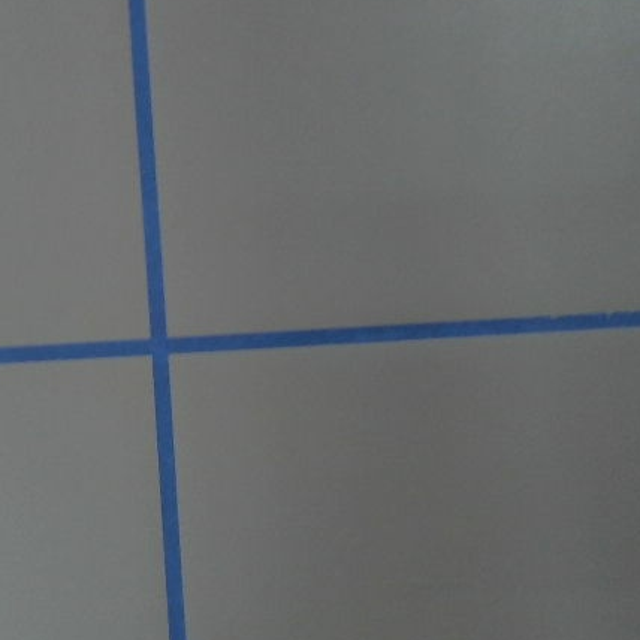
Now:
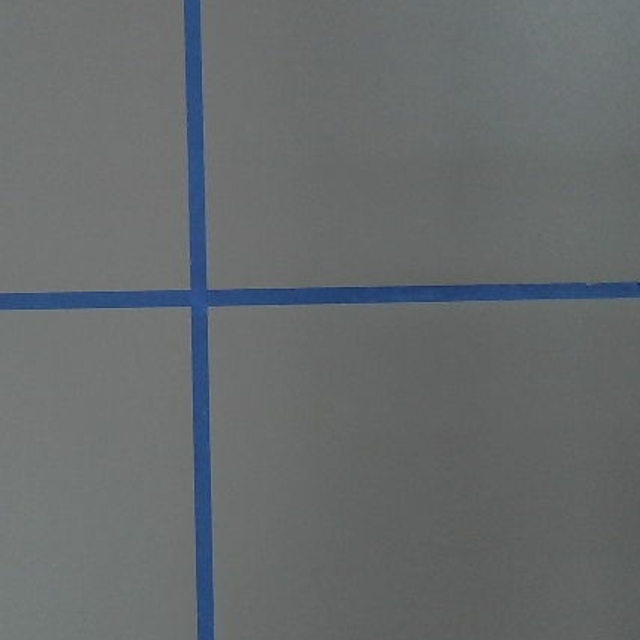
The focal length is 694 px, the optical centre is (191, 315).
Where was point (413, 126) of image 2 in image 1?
[369, 165]
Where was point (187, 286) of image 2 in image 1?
[147, 335]
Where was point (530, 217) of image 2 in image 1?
[490, 252]
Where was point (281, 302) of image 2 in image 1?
[243, 348]
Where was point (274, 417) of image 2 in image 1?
[240, 463]
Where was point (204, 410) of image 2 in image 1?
[169, 458]
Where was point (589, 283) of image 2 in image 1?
[554, 316]
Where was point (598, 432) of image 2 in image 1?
[568, 467]
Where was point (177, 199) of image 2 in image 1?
[134, 248]
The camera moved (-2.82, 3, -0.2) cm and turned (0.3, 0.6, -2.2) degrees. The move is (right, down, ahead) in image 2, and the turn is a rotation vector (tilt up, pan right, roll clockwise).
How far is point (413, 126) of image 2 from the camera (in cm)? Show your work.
Match in image 1: (369, 165)
Lens distortion: small
With the camera's turn undone = (369, 165) rotated by (-0.3, -0.6, 2.2) degrees = (367, 176)
Parallax in y = 176 - 126 = 50 px
Pixels from centre = 176 - 315 = -139 px
Depth = (focal length * move down - pixels from centre * move ahead) / parallax = (694 * 3 - (-139) * (-0.2)) / 50 = (2082 - 27.8) / 50 = 2054.2 / 50 = 41.1 cm
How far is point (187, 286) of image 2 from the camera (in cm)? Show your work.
Match in image 1: (147, 335)
Lens distortion: small
With the camera's turn undone = (147, 335) rotated by (-0.3, -0.6, 2.2) degrees = (139, 337)
Parallax in y = 337 - 286 = 51 px
Pixels from centre = 337 - 315 = 22 px
Depth = (focal length * move down - pixels from centre * move ahead) / parallax = (694 * 3 - 22 * (-0.2)) / 51 = (2082 - (-4.4)) / 51 = 2086.4 / 51 = 40.9 cm
